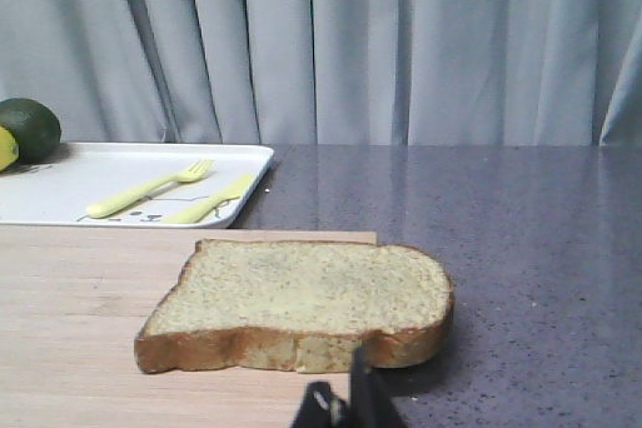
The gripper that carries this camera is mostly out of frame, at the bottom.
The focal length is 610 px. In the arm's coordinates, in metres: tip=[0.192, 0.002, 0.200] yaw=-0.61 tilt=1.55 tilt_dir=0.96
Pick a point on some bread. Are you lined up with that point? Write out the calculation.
Bread: at (307, 304)
Spot straight below the gripper: below the image
Error right in the image ~ -0.019 m
Error up in the image ~ 0.167 m
Image right, in the arm's axes = (cos(yaw), sin(yaw)) = (cos(-0.61), sin(-0.61)) = (0.820, -0.573)
Image up, in the arm's axes = (-sin(yaw), cos(yaw)) = (0.573, 0.820)
Move = error right * image right + error up * image up = -0.019 * (0.820, -0.573) + 0.167 * (0.573, 0.820) = (0.080, 0.148) m
Goal = tip + move = (0.192, 0.002) + (0.080, 0.148) = (0.272, 0.150) m
Distance to move = sqrt(0.080**2 + 0.148**2) = 0.168 m
Lined up (within 0.02 m)? 0.168 >= 0.02, so no
